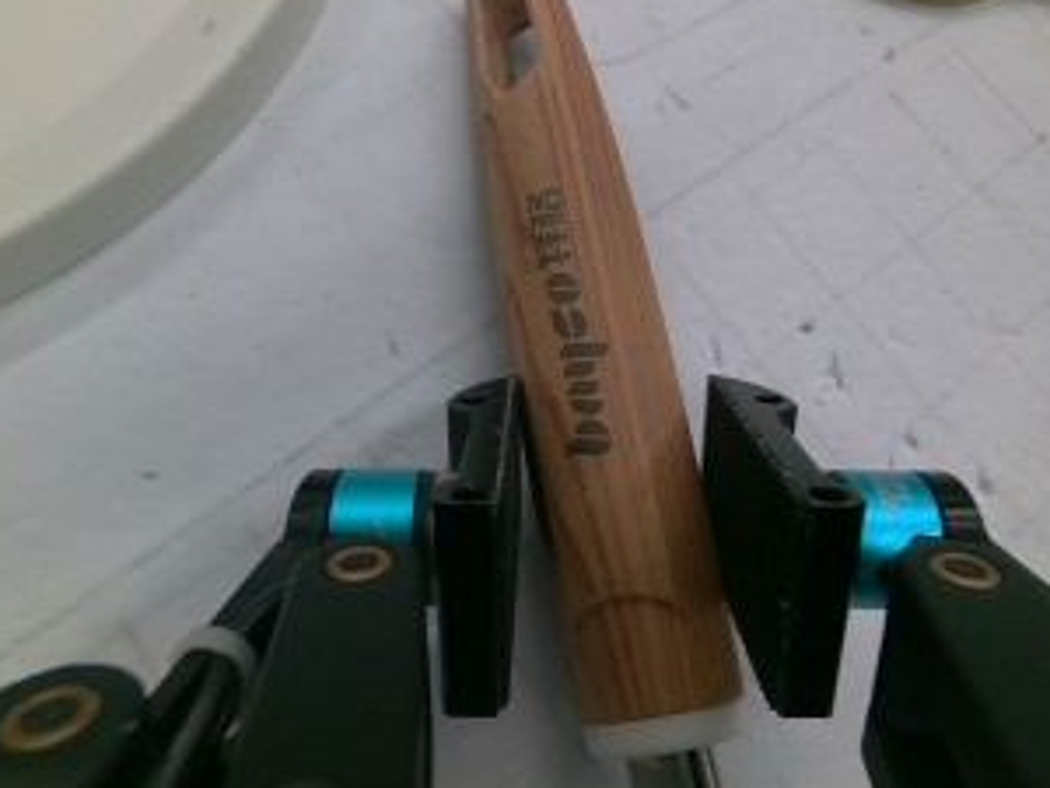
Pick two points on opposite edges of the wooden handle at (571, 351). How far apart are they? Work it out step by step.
True size ≈ 1.9 cm
Edges: (514, 362), (665, 334)
Size in the image = √((665 − 514)² + (362 − 334)²) = 154 px
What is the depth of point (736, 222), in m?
0.13
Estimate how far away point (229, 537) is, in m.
0.11
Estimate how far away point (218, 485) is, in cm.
10.8
